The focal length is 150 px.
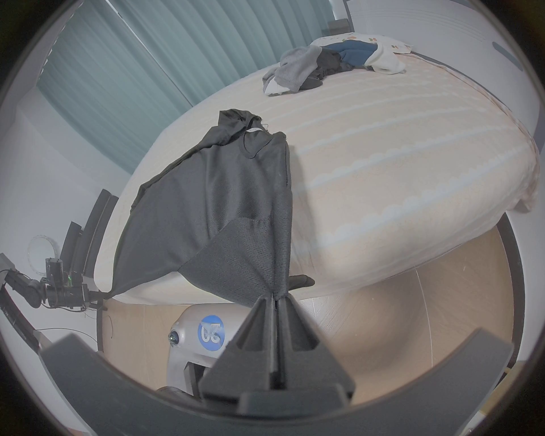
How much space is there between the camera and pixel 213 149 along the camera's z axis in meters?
0.319

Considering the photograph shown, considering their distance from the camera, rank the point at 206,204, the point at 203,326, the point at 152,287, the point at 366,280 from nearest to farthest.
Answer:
the point at 366,280
the point at 206,204
the point at 152,287
the point at 203,326

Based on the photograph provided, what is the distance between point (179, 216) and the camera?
0.848 feet

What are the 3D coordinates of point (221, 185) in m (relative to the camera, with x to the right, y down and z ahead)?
(-0.086, -0.056, 0.241)

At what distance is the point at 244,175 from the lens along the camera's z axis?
9.05 inches

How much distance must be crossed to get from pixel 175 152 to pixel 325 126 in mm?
548

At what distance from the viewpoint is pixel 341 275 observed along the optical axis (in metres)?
0.159

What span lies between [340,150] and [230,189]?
7.14 inches

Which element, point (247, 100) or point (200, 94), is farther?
point (200, 94)

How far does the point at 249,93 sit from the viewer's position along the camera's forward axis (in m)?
0.508

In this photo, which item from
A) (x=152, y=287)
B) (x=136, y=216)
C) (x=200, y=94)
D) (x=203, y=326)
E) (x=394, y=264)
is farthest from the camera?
(x=200, y=94)

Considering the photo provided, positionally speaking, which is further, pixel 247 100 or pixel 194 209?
pixel 247 100

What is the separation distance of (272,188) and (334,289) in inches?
6.52

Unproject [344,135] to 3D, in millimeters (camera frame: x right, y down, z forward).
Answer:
(117, -133, 204)

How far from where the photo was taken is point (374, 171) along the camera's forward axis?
0.159 m

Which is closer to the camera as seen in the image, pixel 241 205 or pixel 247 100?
pixel 241 205

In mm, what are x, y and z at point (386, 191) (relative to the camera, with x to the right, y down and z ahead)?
(133, -31, 143)

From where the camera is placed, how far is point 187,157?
385mm

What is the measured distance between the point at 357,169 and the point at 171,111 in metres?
1.974

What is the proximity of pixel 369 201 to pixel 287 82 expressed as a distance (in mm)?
408

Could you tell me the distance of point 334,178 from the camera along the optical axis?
0.583ft

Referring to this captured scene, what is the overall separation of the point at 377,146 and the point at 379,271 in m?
0.176

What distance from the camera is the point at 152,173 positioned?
1.688 feet
